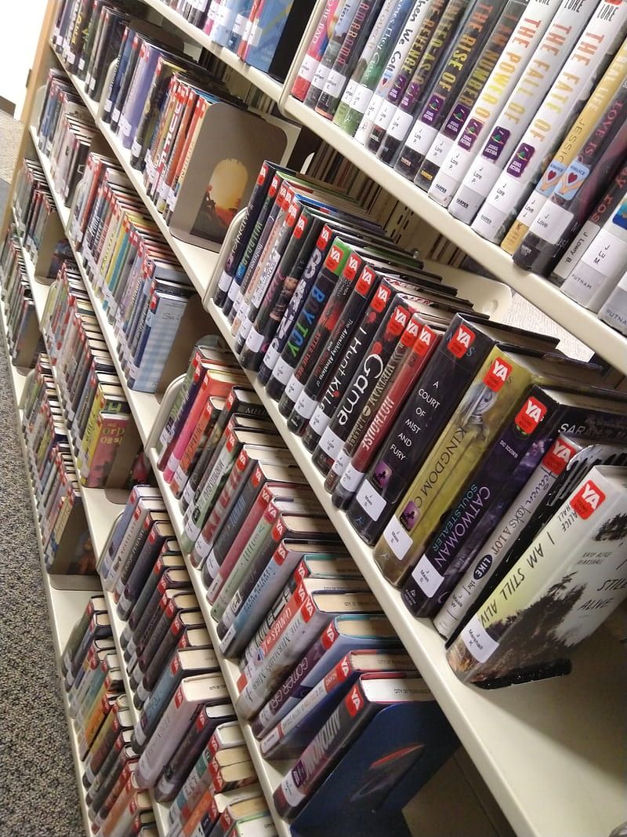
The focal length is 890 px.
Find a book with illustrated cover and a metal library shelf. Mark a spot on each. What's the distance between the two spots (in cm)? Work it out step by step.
Book with illustrated cover: at (467, 449), depth ≈ 85.4 cm
Metal library shelf: at (133, 398), depth ≈ 151.7 cm
Difference in the image plane ≈ 45.8 cm
Depth difference = 151.7 − 85.4 = 66.3 cm
Distance = √(difference in the image plane² + depth difference²) = √(45.8² + 66.3²) = 80.6 cm
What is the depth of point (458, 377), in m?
0.868
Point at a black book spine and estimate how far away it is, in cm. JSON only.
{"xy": [422, 423], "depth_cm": 89.2}
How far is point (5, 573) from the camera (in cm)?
175.9
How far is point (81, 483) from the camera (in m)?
1.662
